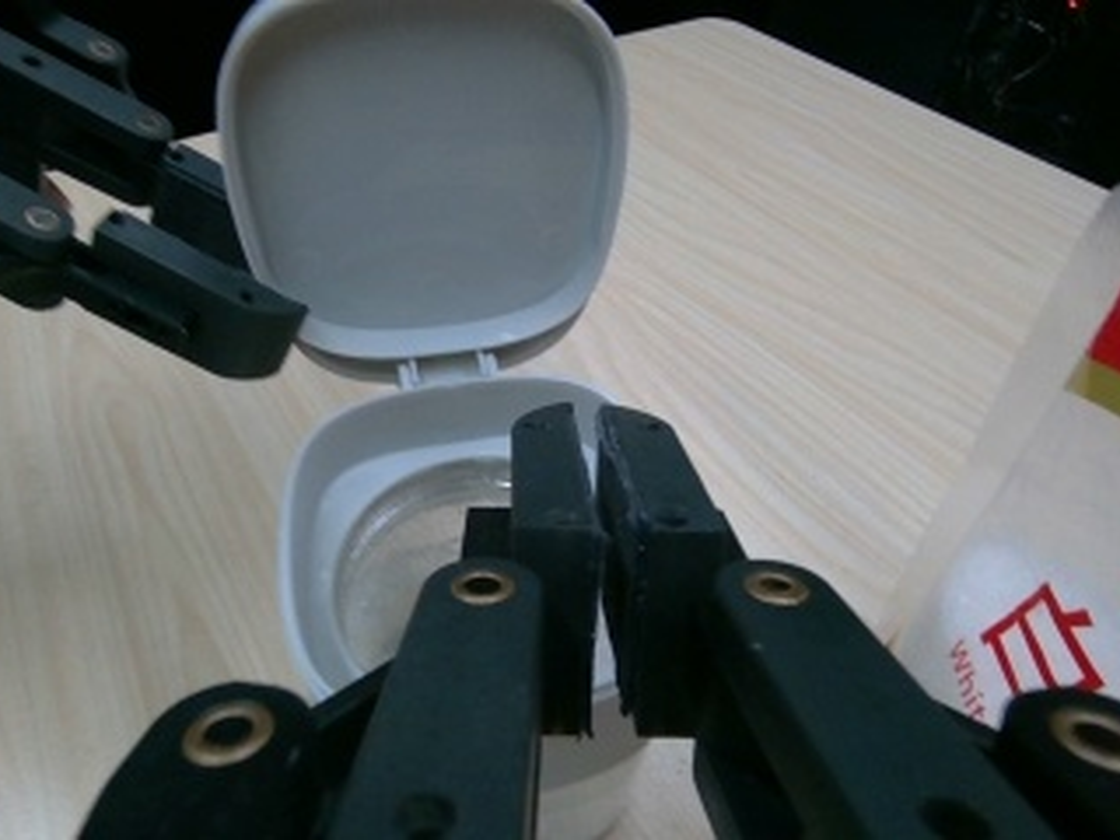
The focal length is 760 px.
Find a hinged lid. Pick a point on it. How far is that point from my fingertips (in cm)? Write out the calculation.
Where the fingertips would meet: pixel (580, 463), depth ~ 11.2 cm
Hinged lid: pixel (421, 113), depth ~ 14.8 cm
Forward = object depth - fingertip depth = 14.8 - 11.2 = 3.6 cm
Right of the fingertips ~ -2.8 cm
Down from the fingertips ~ -6.6 cm
Total distance = sqrt(forward**2 + right**2 + down**2) = sqrt(3.6**2 + (-2.8)**2 + (-6.6)**2) = 8.0 cm
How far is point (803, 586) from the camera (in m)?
0.071
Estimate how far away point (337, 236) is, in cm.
16.1
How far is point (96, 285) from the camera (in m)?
0.135
